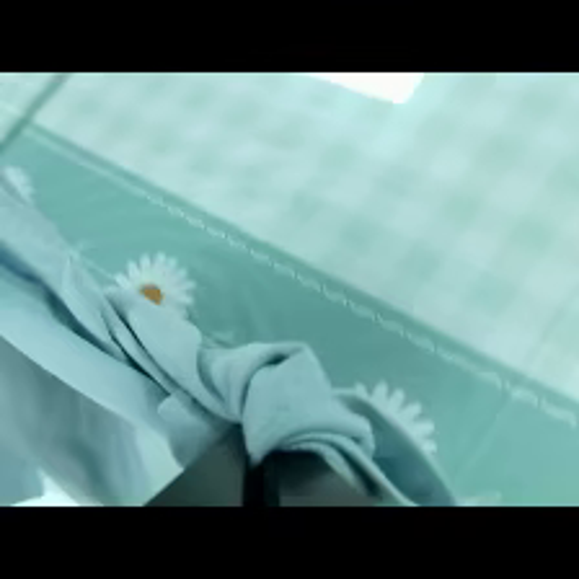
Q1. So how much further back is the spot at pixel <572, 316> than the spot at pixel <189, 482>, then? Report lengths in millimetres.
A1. Approx. 383 mm.

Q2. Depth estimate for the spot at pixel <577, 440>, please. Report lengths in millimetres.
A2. Approx. 494 mm.

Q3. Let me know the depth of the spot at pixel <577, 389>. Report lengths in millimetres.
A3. Approx. 505 mm.

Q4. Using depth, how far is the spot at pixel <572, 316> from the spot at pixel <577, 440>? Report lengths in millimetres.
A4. Approx. 109 mm.

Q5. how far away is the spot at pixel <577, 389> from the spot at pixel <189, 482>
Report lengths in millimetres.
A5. Approx. 464 mm.

